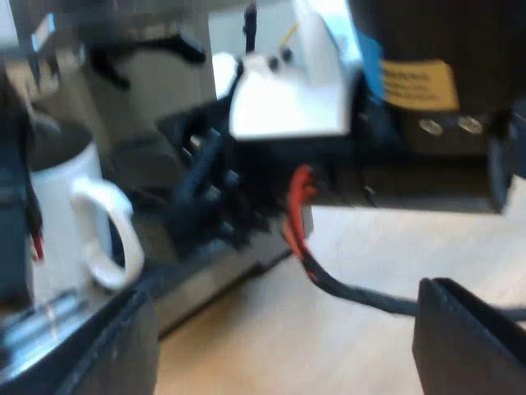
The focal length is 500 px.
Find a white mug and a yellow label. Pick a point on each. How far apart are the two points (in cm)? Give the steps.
White mug: pixel (77, 202), depth ≈ 30.9 cm
Yellow label: pixel (417, 85), depth ≈ 15.2 cm
Difference across the image ≈ 16.6 cm
Depth difference = 30.9 - 15.2 = 15.7 cm
Total distance = √(difference across the image² + depth difference²) = √(16.6² + 15.7²) = 22.8 cm
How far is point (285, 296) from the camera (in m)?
0.437
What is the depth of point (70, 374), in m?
0.080
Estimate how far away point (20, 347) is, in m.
0.308
